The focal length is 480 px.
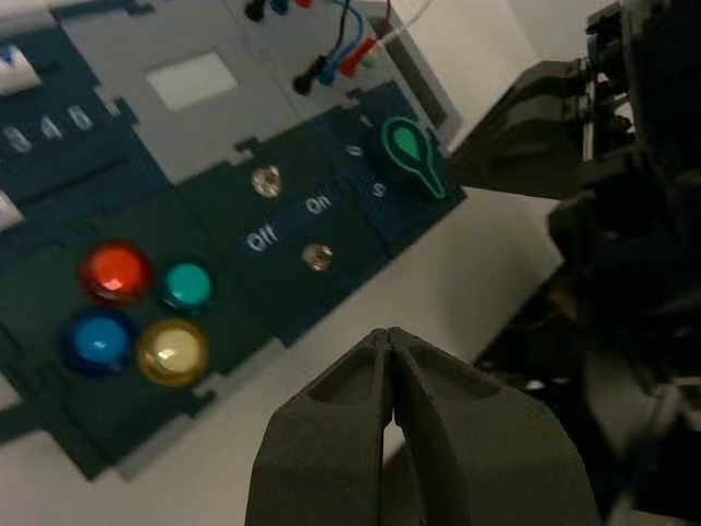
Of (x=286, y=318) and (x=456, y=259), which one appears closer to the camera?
(x=286, y=318)

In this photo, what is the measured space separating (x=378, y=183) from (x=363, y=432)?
0.894 feet

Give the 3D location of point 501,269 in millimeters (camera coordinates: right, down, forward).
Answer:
(164, 7, 515)

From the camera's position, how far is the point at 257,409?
34.2 cm

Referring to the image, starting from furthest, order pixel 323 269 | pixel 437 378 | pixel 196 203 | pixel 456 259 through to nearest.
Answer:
pixel 456 259 > pixel 323 269 > pixel 196 203 > pixel 437 378

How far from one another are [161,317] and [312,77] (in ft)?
0.608

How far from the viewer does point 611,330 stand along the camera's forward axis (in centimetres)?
41.4

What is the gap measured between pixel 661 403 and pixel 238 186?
416 mm

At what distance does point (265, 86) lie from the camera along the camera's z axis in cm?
30.7

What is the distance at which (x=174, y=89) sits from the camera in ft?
0.897

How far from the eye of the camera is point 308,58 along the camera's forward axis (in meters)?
0.332

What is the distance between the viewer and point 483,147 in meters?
0.250

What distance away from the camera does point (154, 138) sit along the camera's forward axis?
0.261 metres

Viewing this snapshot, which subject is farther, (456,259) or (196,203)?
(456,259)

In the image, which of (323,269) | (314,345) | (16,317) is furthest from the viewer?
(314,345)

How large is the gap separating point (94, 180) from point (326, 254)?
13.4cm

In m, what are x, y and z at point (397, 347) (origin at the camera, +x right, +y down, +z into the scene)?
(0.012, 0.021, 0.120)

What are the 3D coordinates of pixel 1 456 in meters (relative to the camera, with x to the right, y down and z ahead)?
(-0.146, 0.081, 0.198)

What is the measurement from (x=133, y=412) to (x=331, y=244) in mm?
146

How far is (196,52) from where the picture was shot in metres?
0.286

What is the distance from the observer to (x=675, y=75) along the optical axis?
0.193 m

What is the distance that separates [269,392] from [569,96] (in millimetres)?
270

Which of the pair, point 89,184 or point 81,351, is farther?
point 89,184
